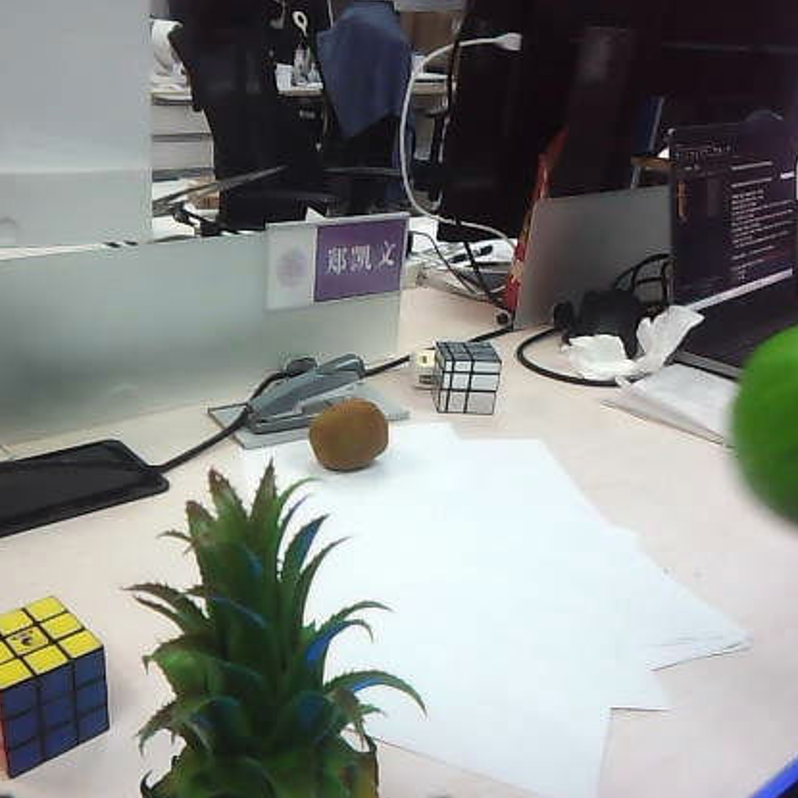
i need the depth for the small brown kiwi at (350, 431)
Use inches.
29.3 inches
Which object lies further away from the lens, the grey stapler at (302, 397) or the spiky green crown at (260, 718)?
The grey stapler
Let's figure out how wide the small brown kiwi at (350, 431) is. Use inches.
2.7 inches
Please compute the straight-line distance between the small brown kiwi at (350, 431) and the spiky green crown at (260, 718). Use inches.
18.9 inches
